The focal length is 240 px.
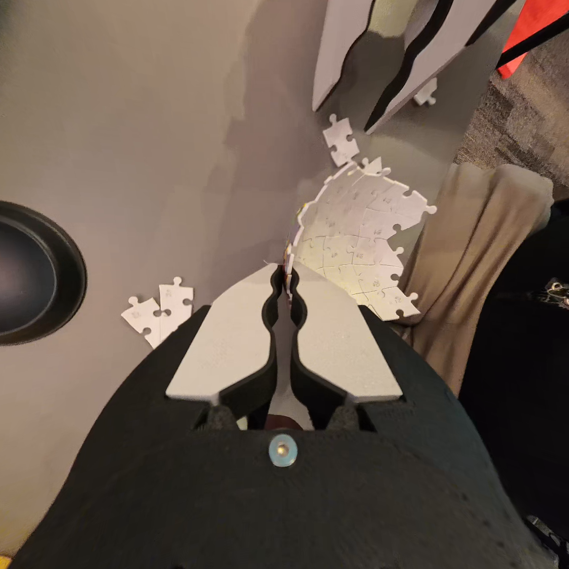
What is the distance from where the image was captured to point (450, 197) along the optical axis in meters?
0.292

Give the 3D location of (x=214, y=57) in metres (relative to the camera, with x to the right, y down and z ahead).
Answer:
(-0.049, -0.158, 0.167)

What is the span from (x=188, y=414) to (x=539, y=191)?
0.432 metres

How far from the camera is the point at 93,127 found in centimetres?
15.4

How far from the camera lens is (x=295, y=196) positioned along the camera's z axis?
7.64 inches

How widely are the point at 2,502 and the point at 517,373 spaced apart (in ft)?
1.397

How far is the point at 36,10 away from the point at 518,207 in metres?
0.445

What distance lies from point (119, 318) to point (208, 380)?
14.3 cm

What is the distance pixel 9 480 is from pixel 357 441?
25.7cm

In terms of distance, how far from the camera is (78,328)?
0.166 m

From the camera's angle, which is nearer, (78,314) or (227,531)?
(227,531)

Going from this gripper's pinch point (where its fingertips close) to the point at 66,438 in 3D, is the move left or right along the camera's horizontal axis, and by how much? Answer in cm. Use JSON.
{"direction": "left", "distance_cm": 15.7}

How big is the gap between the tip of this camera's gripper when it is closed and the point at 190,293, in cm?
8.2

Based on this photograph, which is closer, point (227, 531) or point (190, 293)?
point (227, 531)

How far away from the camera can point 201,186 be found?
17.5 centimetres

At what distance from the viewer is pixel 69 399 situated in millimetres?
169

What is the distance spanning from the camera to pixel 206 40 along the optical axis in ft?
0.537

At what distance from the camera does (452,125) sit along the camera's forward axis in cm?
22.3

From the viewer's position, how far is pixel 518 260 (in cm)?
26.9

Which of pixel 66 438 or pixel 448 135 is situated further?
pixel 448 135

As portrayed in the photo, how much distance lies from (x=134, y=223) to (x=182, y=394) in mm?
148

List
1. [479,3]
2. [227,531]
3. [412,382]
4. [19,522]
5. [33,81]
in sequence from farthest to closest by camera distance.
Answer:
[19,522] → [33,81] → [479,3] → [412,382] → [227,531]

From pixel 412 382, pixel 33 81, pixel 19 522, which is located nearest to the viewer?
pixel 412 382

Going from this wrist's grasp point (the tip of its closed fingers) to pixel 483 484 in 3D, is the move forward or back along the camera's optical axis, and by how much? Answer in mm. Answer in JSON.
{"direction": "back", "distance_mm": 95}

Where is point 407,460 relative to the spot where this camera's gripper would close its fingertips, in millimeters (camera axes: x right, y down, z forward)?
(24, 45, -96)

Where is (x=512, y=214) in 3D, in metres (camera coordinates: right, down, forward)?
(0.264, -0.081, 0.276)

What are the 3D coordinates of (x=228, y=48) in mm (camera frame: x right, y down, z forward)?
(-39, -166, 168)
